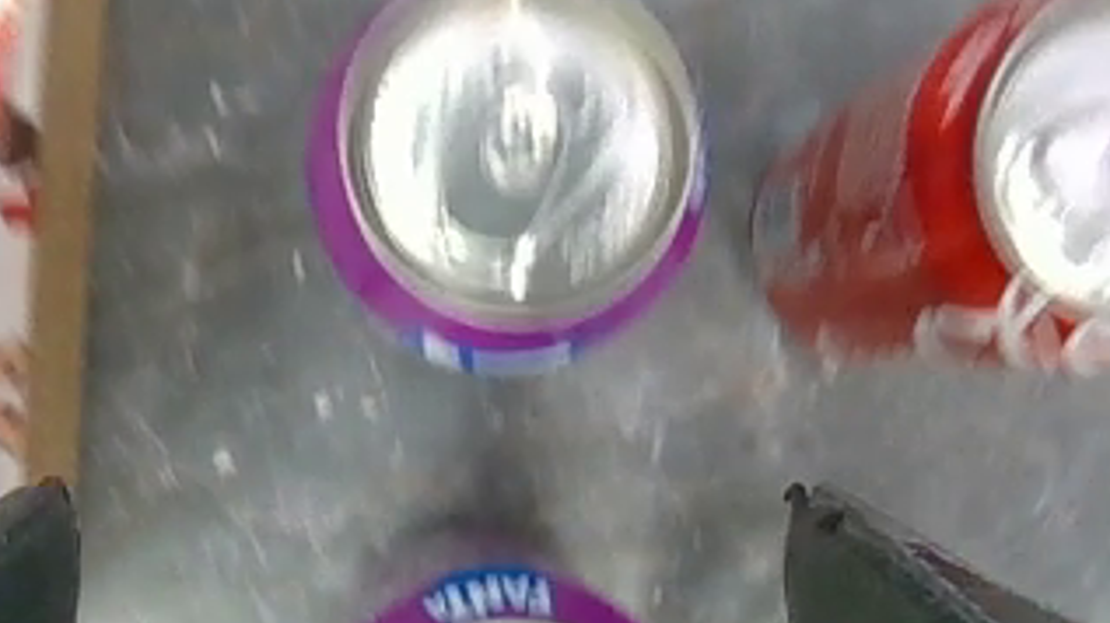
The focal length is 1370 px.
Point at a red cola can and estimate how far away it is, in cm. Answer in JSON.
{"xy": [1087, 180], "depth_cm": 21.1}
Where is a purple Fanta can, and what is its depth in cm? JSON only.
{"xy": [502, 162], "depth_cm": 20.7}
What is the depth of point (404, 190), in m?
0.206
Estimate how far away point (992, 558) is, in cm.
32.3
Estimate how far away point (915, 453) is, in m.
0.324
